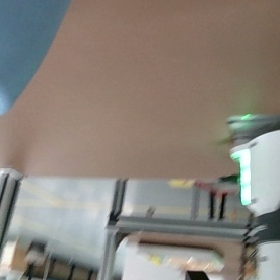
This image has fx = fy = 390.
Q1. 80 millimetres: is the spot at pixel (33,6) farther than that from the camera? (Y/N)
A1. Y.

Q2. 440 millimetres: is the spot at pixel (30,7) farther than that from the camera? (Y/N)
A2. N.

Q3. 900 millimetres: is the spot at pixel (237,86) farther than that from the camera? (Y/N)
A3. N.

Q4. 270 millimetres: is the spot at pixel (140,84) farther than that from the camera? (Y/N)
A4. Y.

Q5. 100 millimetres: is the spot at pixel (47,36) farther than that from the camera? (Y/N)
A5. Y.

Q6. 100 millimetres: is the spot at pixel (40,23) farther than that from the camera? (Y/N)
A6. Y.

